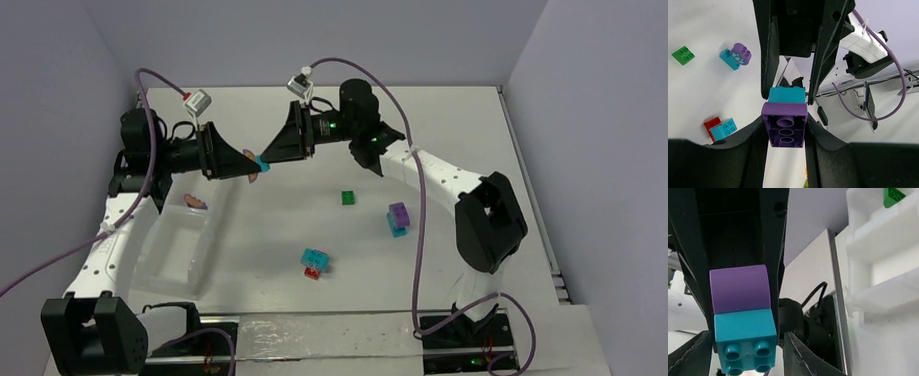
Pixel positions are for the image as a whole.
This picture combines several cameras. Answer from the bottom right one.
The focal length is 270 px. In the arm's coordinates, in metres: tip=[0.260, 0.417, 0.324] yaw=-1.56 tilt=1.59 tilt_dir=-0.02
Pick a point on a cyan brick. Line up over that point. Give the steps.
Cyan brick: at (745, 336)
Where the gripper would land: (746, 335)
Offset right in the picture ≈ 0.008 m
Offset up in the picture ≈ -0.007 m
Picture right, in the arm's axes = (cos(yaw), sin(yaw)) = (cos(-1.56), sin(-1.56)) = (0.011, -1.000)
Picture up, in the arm's axes = (-sin(yaw), cos(yaw)) = (1.000, 0.011)
Move = offset right × picture right + offset up × picture up = 0.008 × (0.011, -1.000) + (-0.007) × (1.000, 0.011) = (-0.007, -0.008) m
Goal = tip + move = (0.260, 0.417) + (-0.007, -0.008) = (0.253, 0.409) m
Distance to move = √((-0.007)² + (-0.008)²) = 0.011 m
Lined up before moving (within 0.02 m)? 0.011 < 0.02, so yes
